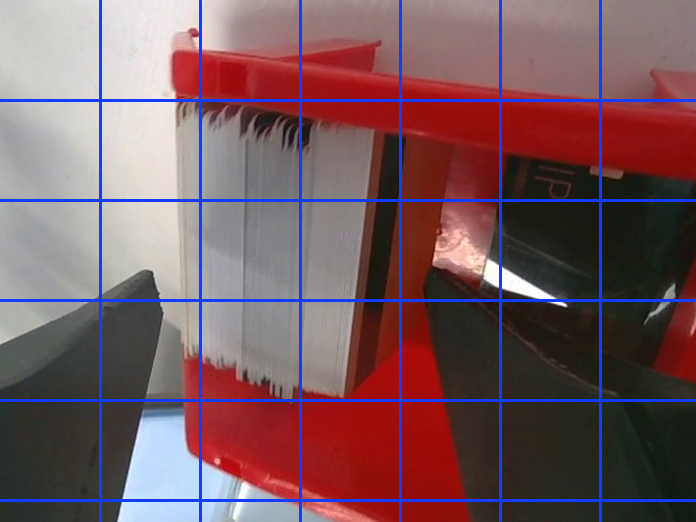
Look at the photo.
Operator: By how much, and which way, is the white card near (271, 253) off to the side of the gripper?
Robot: 0.8 cm left
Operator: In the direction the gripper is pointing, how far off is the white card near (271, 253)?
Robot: 0.7 cm
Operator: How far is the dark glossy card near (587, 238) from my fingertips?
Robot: 7.9 cm
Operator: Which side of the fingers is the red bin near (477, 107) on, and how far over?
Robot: 3.0 cm right
